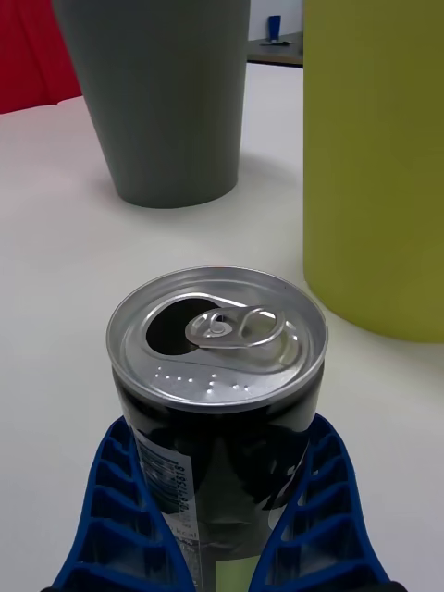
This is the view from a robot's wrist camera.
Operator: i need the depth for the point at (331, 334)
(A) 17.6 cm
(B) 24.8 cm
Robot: (B)
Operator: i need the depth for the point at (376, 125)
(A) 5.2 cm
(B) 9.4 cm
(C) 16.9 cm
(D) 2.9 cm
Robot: (C)
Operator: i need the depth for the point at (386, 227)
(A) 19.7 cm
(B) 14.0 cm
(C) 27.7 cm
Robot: (A)
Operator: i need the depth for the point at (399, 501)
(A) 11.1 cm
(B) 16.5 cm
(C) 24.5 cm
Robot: (B)
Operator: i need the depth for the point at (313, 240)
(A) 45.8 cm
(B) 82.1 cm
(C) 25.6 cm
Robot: (C)
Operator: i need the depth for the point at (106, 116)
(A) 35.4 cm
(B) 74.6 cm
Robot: (A)
